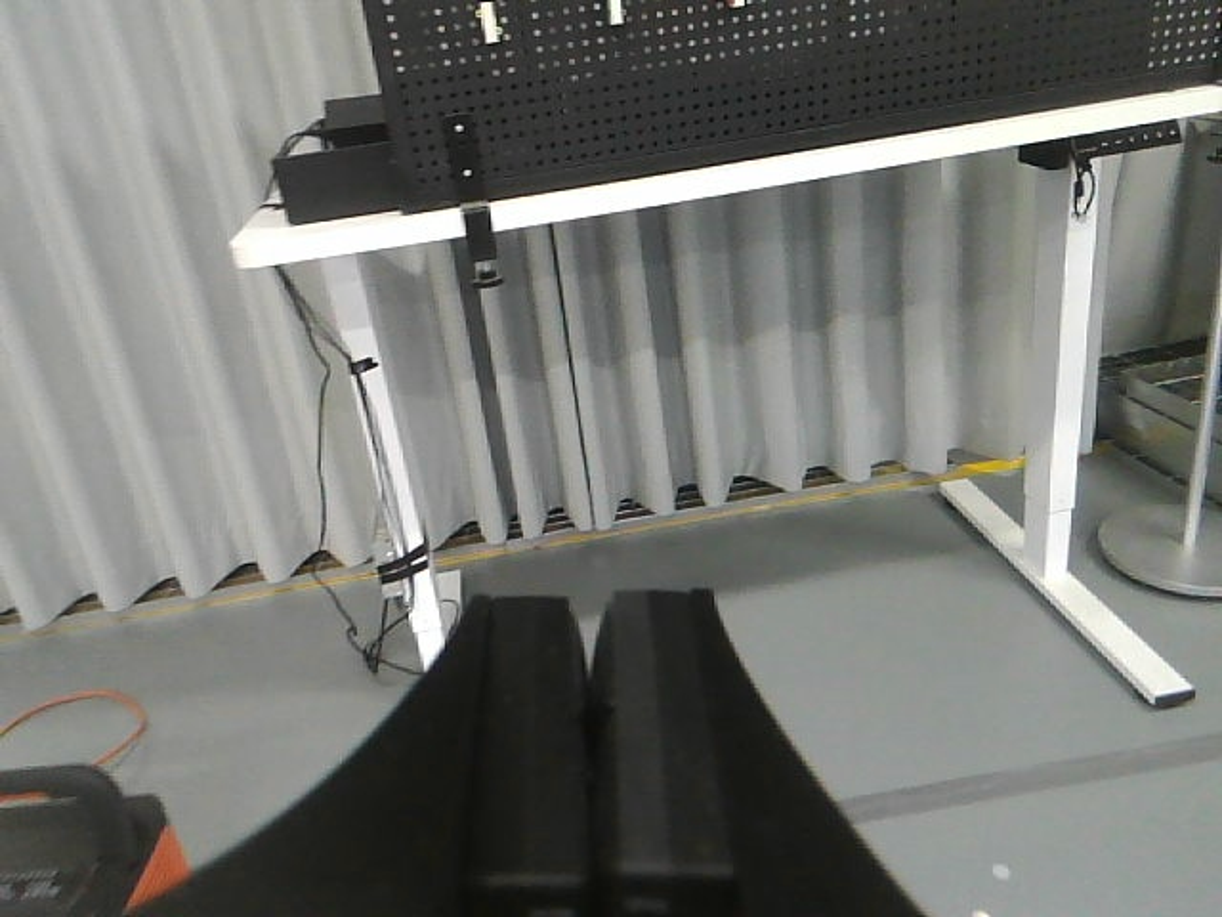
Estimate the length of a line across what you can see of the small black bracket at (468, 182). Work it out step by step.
Real size ≈ 18.5 cm
Opposite edges: (456, 112), (487, 287)
Size in pixels = √((487 - 456)² + (287 - 112)²) = 178 px
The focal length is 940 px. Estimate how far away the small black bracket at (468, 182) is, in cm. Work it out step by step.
Depth = focal length · real size / size in pixels = 940 · 18.5 / 178 = 97.7 cm
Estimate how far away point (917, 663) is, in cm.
150.8
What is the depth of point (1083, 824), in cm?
119.9
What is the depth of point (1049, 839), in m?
1.19
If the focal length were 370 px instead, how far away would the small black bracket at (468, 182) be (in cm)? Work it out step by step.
Depth = focal length · real size / size in pixels = 370 · 18.5 / 178 = 38.5 cm
